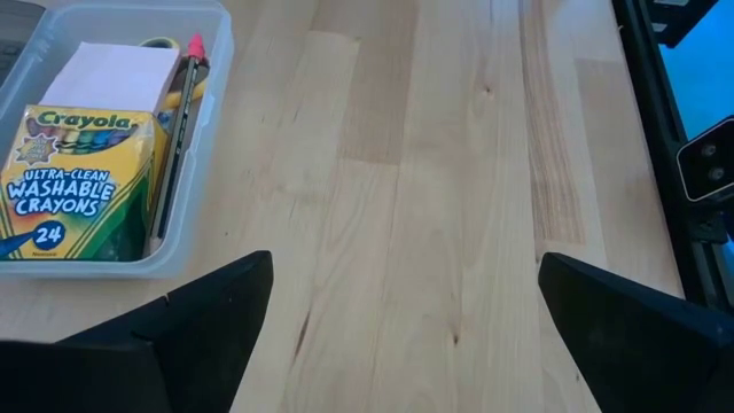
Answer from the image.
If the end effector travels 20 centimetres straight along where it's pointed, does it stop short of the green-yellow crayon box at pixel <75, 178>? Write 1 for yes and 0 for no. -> 0
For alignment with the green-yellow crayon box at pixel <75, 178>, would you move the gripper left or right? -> left
